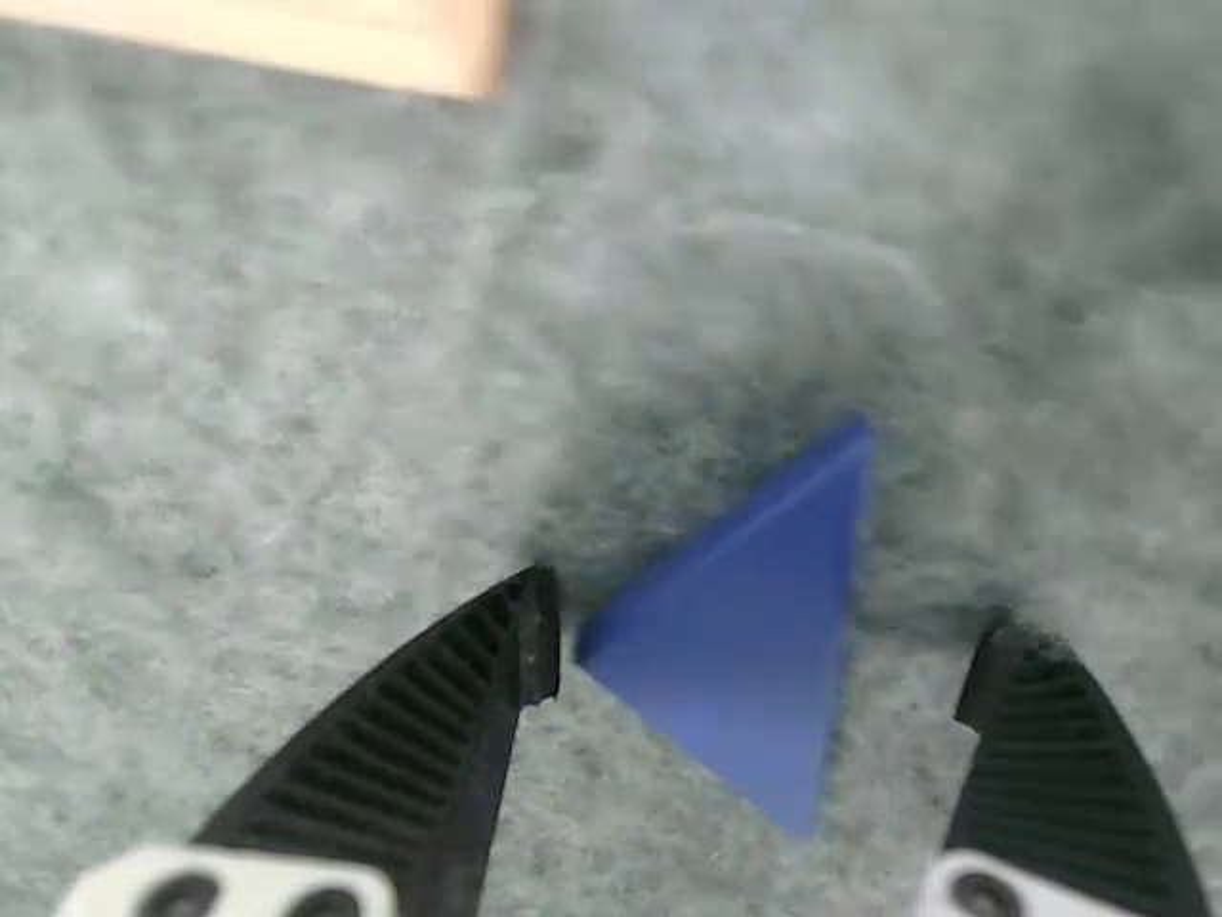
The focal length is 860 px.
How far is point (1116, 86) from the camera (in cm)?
8.7
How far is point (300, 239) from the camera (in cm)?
9.8
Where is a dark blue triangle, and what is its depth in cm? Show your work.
Location: (755, 619)
Edges: (622, 588), (842, 629)
Apparent size = √((842 − 622)² + (629 − 588)²) = 224 px
Real size ≈ 2.9 cm
Distance = focal length × real size ÷ apparent size = 860 × 2.9 ÷ 224 = 11.1 cm
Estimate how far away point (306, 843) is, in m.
0.079
